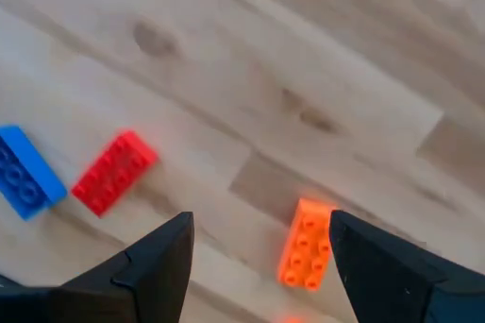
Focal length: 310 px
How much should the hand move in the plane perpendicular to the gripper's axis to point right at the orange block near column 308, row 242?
Right by 42 mm; down by 72 mm.

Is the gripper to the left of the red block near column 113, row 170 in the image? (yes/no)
No.

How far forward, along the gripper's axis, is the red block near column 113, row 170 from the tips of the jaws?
113 mm.

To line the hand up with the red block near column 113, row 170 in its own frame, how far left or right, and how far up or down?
Left by 100 mm; down by 22 mm.

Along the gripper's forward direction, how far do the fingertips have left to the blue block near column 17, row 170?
117 mm.

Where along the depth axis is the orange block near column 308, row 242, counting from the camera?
224 mm.

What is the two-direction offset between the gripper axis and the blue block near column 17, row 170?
Left by 175 mm; down by 24 mm.

